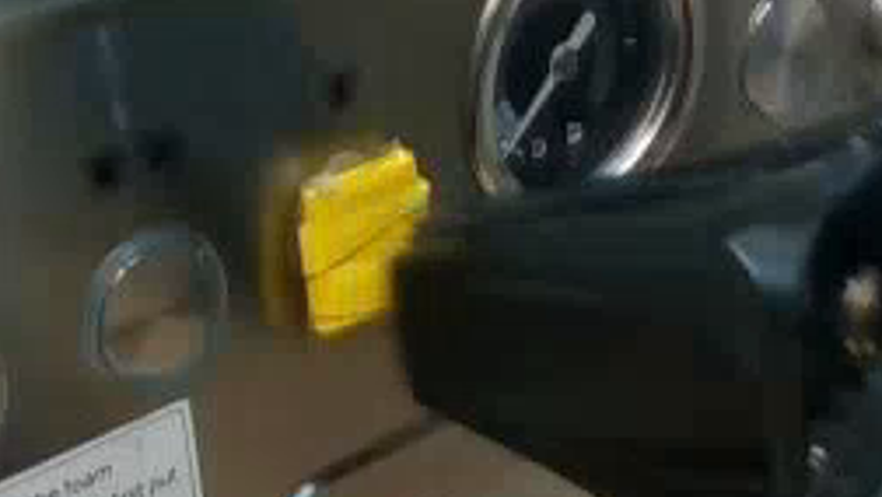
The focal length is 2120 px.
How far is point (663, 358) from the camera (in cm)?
23.1
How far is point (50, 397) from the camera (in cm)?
24.1
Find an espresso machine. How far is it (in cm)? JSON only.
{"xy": [1, 8], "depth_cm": 21.8}
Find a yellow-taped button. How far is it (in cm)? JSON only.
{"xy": [358, 208], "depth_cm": 26.0}
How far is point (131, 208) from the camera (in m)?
0.24
